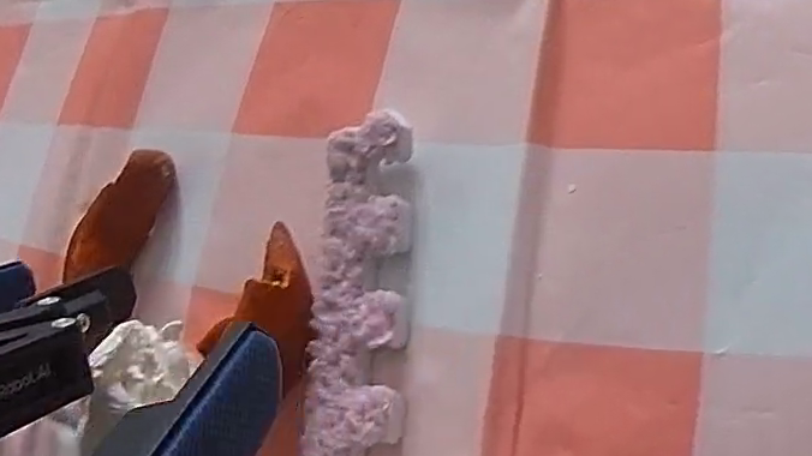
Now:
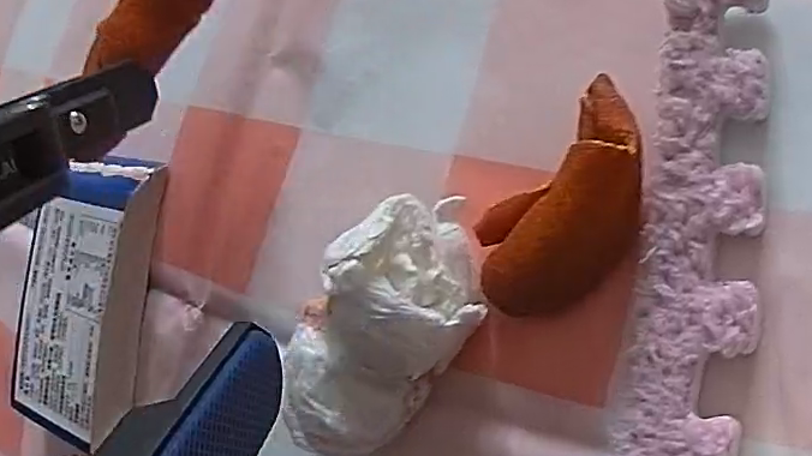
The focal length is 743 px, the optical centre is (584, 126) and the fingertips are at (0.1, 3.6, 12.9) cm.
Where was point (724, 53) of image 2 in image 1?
[367, 200]
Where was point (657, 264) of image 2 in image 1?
[318, 372]
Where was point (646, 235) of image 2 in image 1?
[310, 350]
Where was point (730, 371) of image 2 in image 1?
out of view
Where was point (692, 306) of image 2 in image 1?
[341, 405]
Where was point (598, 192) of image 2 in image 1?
[261, 318]
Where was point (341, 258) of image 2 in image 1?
[94, 367]
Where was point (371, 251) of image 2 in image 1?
[108, 363]
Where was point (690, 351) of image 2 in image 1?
[340, 440]
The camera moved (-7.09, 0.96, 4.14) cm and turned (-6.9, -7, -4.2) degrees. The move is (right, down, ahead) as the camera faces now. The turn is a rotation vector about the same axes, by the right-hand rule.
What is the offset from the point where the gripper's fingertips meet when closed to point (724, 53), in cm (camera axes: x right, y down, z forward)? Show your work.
Same point in image 1: (367, 200)
Lens distortion: small
Without the rotation = (367, 200) rotated by (6.9, 7, 4.2) degrees = (462, 97)
Shift in x = 462 - 724 = -262 px
Pixels from centre = 462 - 584 = -122 px
Depth = (focal length · move right - pixels from centre · move ahead) / shift = (743 · (-7.09) - (-122) · 4.14) / (-262) = (-5267.87 - (-505.08)) / (-262) = -4762.79 / (-262) = 18.2 cm
Right of the camera = (x - centre x) · depth / focal length = (724 - 584) · 18.2 / 743 = 3.4 cm
Down from the camera = (y - centre y) · depth / focal length = (53 - 126) · 18.2 / 743 = -1.8 cm
From the fingertips = (right, down, depth) - fingertips = (3.4, -1.8, 18.2) - (0.1, 3.6, 12.9) = (3.3, -5.4, 5.3) cm
Would the fingertips close on that exact spot? no
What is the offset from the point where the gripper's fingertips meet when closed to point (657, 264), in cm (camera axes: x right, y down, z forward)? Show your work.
Same point in image 1: (318, 372)
Lens distortion: too large to triangulate
Estimated depth ≈ 16.4 cm
Right of the camera = (x - centre x) · depth / focal length = (657 - 584) · 16.4 / 743 = 1.6 cm
Down from the camera = (y - centre y) · depth / focal length = (264 - 126) · 16.4 / 743 = 3.0 cm
From the fingertips = (right, down, depth) - fingertips = (1.6, 3.0, 16.4) - (0.1, 3.6, 12.9) = (1.5, -0.6, 3.5) cm
Would the fingertips close on that exact spot? no
